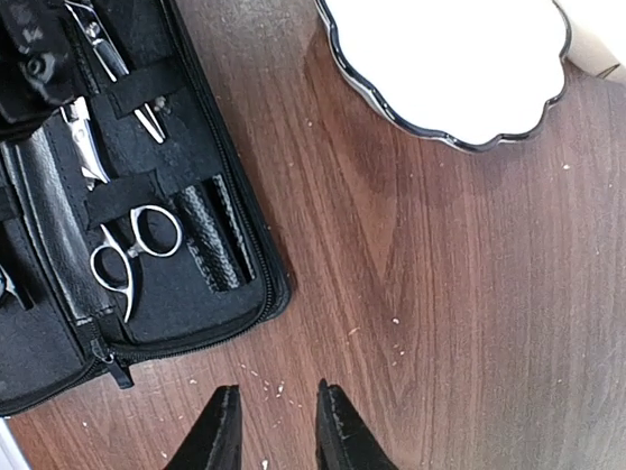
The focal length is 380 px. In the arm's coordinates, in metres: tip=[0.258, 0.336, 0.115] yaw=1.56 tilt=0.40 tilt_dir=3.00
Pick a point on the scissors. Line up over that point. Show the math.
Scissors: pixel (83, 10)
Where the gripper would land: (268, 309)
Offset right in the picture ≈ -0.099 m
Offset up in the picture ≈ 0.158 m
Picture right, in the arm's axes = (cos(yaw), sin(yaw)) = (cos(1.56), sin(1.56)) = (0.011, 1.000)
Picture up, in the arm's axes = (-sin(yaw), cos(yaw)) = (-1.000, 0.011)
Move = offset right × picture right + offset up × picture up = -0.099 × (0.011, 1.000) + 0.158 × (-1.000, 0.011) = (-0.159, -0.097) m
Goal = tip + move = (0.258, 0.336) + (-0.159, -0.097) = (0.099, 0.239) m
Distance to move = √((-0.159)² + (-0.097)²) = 0.186 m
Already lined up (within 0.02 m)? 0.186 ≥ 0.02, so no
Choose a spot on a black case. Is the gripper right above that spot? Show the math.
Black case: pixel (201, 296)
Where the gripper would land: (268, 309)
Offset right in the picture ≈ -0.034 m
Offset up in the picture ≈ 0.004 m
Picture right, in the arm's axes = (cos(yaw), sin(yaw)) = (cos(1.56), sin(1.56)) = (0.011, 1.000)
Picture up, in the arm's axes = (-sin(yaw), cos(yaw)) = (-1.000, 0.011)
Move = offset right × picture right + offset up × picture up = -0.034 × (0.011, 1.000) + 0.004 × (-1.000, 0.011) = (-0.004, -0.034) m
Goal = tip + move = (0.258, 0.336) + (-0.004, -0.034) = (0.254, 0.302) m
Distance to move = √((-0.004)² + (-0.034)²) = 0.034 m
Lined up (within 0.02 m)? 0.034 ≥ 0.02, so no
